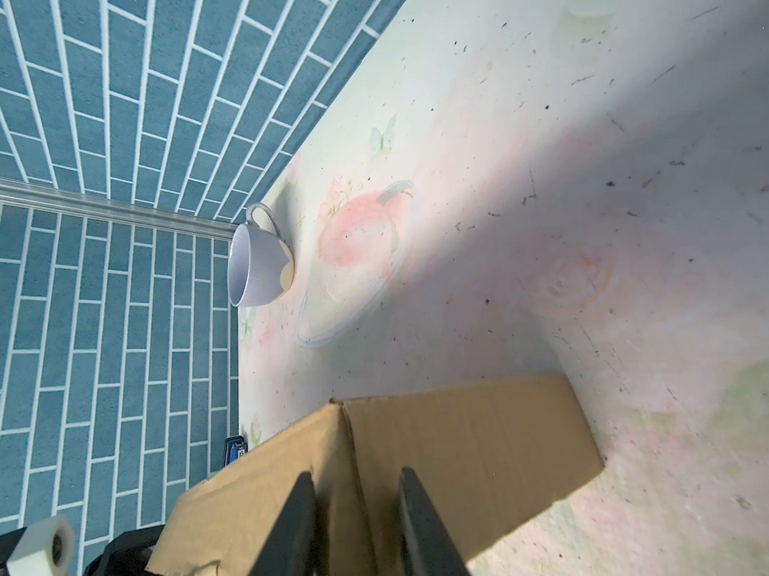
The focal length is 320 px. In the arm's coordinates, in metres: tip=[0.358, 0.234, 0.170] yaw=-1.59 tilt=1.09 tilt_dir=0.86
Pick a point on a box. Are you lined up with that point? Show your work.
Box: at (497, 445)
Spot straight below the gripper: (524, 436)
Offset right in the image ≈ 0.005 m, after correcting for the viewing angle (in raw pixels, the point is left of the landing spot)
Offset up in the image ≈ 0.002 m
Image right, in the arm's axes = (cos(yaw), sin(yaw)) = (cos(-1.59), sin(-1.59)) = (-0.019, -1.000)
Image up, in the arm's axes = (-sin(yaw), cos(yaw)) = (1.000, -0.019)
Move = offset right × image right + offset up × image up = 0.005 × (-0.019, -1.000) + 0.002 × (1.000, -0.019) = (0.002, -0.005) m
Target = tip + move = (0.358, 0.234) + (0.002, -0.005) = (0.360, 0.229) m
Length of the move = √(0.002² + (-0.005)²) = 0.005 m
Lined up (within 0.02 m)? 0.005 < 0.02, so yes
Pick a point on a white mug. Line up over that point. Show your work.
White mug: at (260, 267)
Spot straight below the gripper: (524, 436)
Offset right in the image ≈ -0.367 m
Offset up in the image ≈ 0.142 m
Image right, in the arm's axes = (cos(yaw), sin(yaw)) = (cos(-1.59), sin(-1.59)) = (-0.019, -1.000)
Image up, in the arm's axes = (-sin(yaw), cos(yaw)) = (1.000, -0.019)
Move = offset right × image right + offset up × image up = -0.367 × (-0.019, -1.000) + 0.142 × (1.000, -0.019) = (0.149, 0.364) m
Target = tip + move = (0.358, 0.234) + (0.149, 0.364) = (0.507, 0.598) m
Length of the move = √(0.149² + 0.364²) = 0.393 m
Lined up already (within 0.02 m)? 0.393 ≥ 0.02, so no
